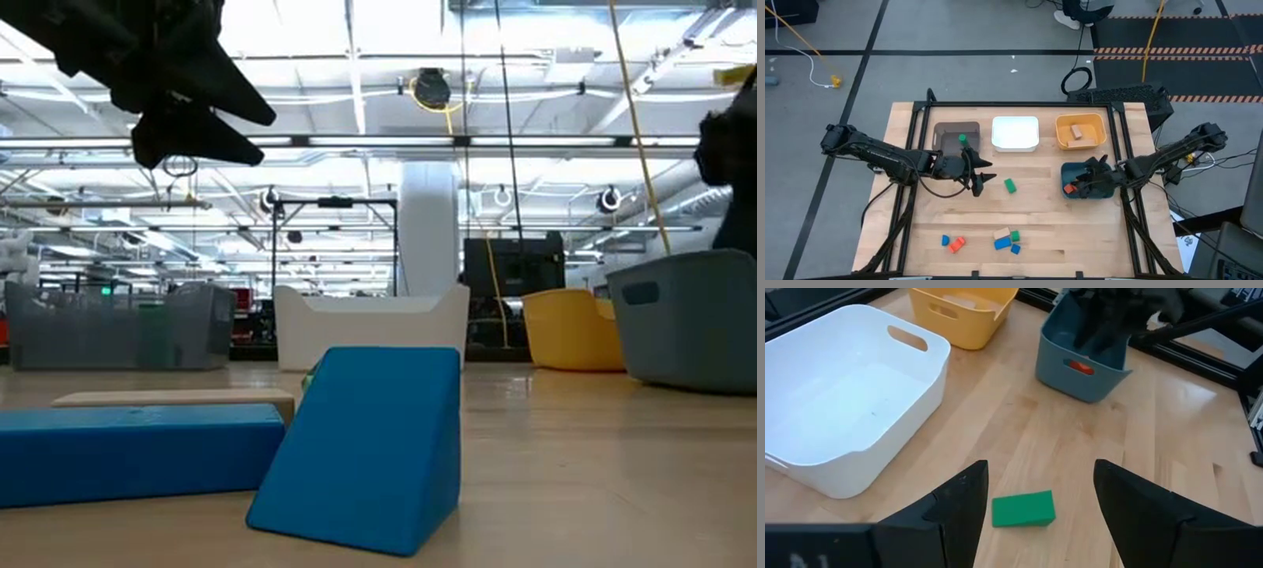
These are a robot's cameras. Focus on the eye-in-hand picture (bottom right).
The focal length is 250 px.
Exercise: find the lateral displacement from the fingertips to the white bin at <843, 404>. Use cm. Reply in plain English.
The left/right displacement of the white bin at <843, 404> relative to the tool tip is 21.7 cm to the left.
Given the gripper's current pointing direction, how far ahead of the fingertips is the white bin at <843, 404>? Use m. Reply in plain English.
Projected onto the approach axis, the distance from the fingertips to the white bin at <843, 404> comes to 0.193 m.
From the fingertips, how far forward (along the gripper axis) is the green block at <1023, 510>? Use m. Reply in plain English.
Ignoring sideways offset, the green block at <1023, 510> is ahead of the fingertips along the gripper's pointing direction by 0.118 m.
